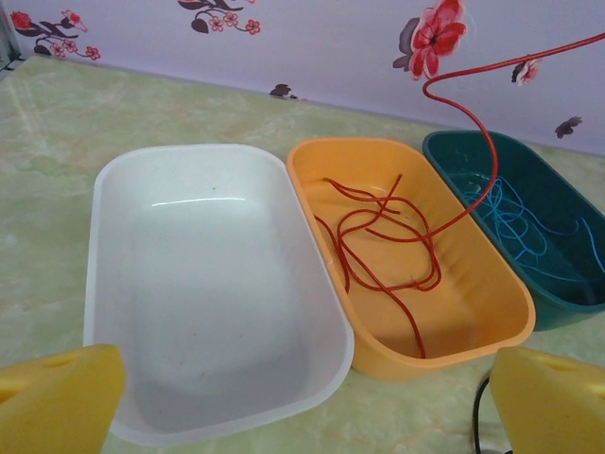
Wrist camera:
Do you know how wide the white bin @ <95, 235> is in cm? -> 16.3
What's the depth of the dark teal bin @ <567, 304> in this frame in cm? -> 29.4
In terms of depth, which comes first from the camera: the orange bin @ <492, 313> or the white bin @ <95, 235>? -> white bin
